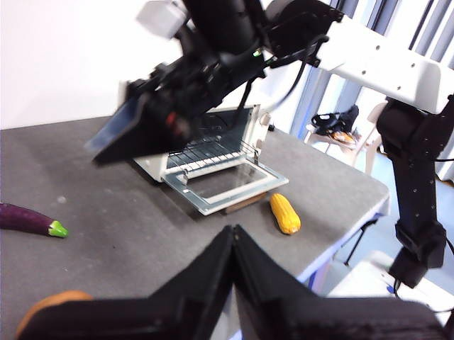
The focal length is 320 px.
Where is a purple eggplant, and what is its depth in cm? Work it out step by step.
Pixel: (19, 219)
Endpoints: (31, 232), (35, 211)
Apparent size = √((35 - 31)² + (232 - 211)²) = 21 px
Actual size ≈ 3.6 cm
Distance = focal length · actual size / apparent size = 320 · 3.6 / 21 = 54.9 cm
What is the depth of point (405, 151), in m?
0.488
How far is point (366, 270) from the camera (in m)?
0.666
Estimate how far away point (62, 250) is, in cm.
54.6
